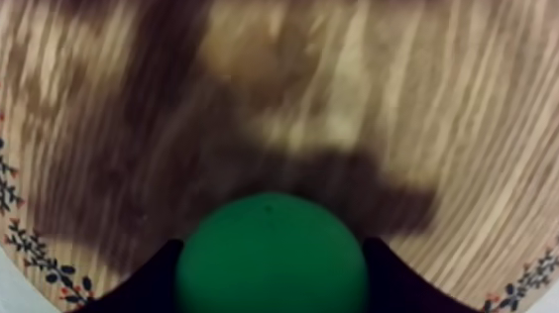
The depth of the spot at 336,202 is 6 in.
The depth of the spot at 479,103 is 5 in.
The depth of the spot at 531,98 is 5 in.
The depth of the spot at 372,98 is 5 in.
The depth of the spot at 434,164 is 5 in.
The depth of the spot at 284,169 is 5 in.
